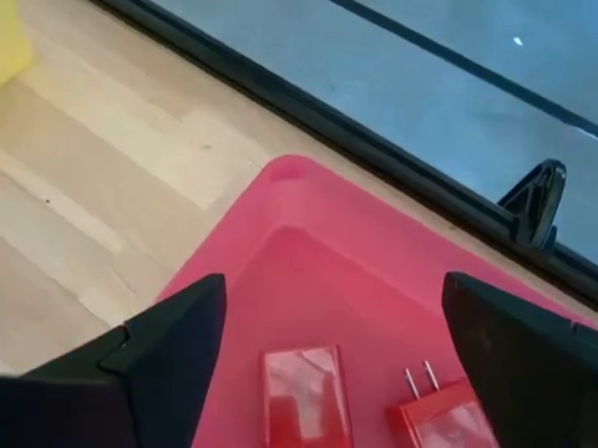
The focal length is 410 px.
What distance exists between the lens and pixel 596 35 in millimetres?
1591

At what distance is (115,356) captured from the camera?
63mm

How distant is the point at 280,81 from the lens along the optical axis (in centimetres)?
31.8

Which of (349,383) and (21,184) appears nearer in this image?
(349,383)

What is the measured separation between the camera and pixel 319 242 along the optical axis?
0.278 metres

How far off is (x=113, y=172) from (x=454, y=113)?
49.34 inches

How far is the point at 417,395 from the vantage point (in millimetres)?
239

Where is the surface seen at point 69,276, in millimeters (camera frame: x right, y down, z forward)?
(-144, 33, 254)

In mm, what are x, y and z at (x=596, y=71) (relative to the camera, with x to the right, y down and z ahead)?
(1118, -574, 1499)

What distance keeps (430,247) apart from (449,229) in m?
0.072

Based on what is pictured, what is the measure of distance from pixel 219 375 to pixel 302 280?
0.076 m

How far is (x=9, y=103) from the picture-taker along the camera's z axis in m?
0.306

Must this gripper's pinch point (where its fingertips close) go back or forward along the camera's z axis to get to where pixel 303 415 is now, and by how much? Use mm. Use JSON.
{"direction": "forward", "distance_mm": 95}

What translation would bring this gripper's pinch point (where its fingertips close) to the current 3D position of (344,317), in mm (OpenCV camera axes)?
(17, 41, 148)

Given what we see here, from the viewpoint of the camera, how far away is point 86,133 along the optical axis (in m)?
0.301

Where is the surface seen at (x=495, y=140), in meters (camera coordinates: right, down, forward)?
(0.629, -0.270, 1.288)

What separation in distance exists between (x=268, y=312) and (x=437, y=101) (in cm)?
126.7

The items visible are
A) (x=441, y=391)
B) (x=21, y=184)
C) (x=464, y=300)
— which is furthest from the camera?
(x=21, y=184)

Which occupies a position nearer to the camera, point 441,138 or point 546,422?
point 546,422

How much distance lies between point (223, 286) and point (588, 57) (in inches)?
76.25

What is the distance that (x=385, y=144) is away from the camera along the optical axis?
29.8cm

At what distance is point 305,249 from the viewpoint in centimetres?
27.5

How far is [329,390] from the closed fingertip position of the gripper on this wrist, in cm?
12.2

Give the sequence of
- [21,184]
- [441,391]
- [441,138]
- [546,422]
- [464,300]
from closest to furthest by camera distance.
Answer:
[546,422] < [464,300] < [441,391] < [21,184] < [441,138]

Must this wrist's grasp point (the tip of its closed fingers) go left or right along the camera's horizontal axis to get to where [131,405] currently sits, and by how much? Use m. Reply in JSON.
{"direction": "left", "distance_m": 0.036}

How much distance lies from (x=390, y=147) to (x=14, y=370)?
0.276 metres

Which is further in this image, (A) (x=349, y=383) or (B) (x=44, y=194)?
(B) (x=44, y=194)
